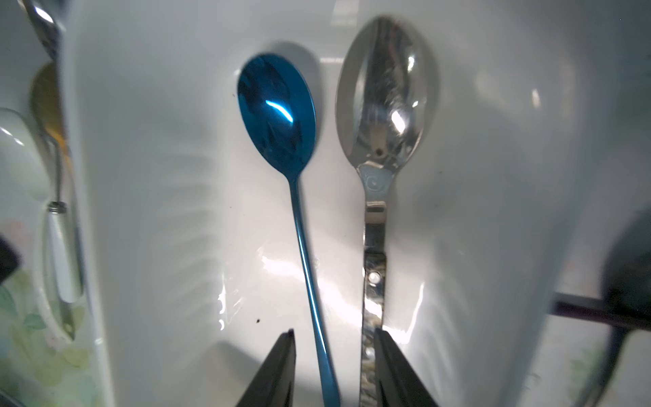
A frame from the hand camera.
The sideways correction needed to align the end effector with the big steel spoon @ x=380, y=91 is 2.4cm to the right.
The horizontal and vertical correction to target the blue spoon @ x=274, y=98 is 2.8cm to the left and 8.2cm up.
For the fingers to point right at the big steel spoon @ x=380, y=91, the wrist-cam view says move up.
The distance from the camera to the big steel spoon @ x=380, y=91 comes out to 10.6cm.
